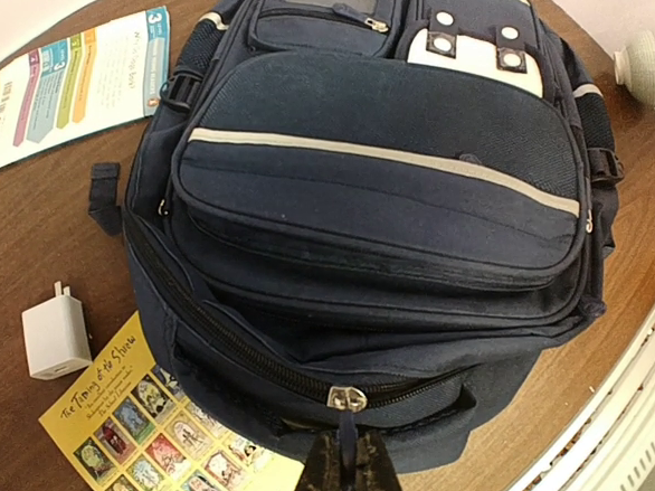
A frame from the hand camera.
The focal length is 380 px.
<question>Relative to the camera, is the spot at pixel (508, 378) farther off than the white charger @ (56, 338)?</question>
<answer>No</answer>
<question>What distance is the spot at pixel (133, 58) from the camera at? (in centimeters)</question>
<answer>It's 32.6 cm away.</answer>
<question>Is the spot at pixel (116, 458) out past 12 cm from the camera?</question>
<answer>Yes</answer>
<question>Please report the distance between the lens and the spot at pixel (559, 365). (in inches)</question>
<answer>It's roughly 10.5 in from the lens.</answer>
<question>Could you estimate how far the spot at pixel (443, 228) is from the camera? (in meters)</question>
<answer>The spot at pixel (443, 228) sits about 0.165 m away.</answer>
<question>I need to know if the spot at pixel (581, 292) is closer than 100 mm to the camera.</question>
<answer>No</answer>
